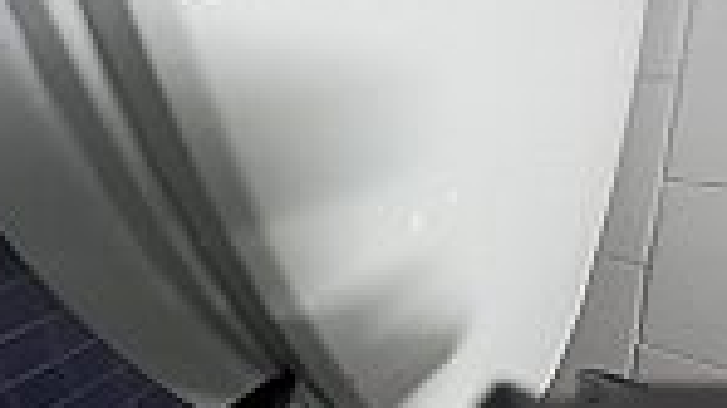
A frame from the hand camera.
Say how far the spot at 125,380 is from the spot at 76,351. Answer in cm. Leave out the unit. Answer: 7.8
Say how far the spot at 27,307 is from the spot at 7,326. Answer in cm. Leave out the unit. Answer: 2.4
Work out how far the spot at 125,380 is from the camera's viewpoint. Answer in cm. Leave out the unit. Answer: 54.3
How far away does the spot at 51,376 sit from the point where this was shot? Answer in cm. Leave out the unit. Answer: 47.7
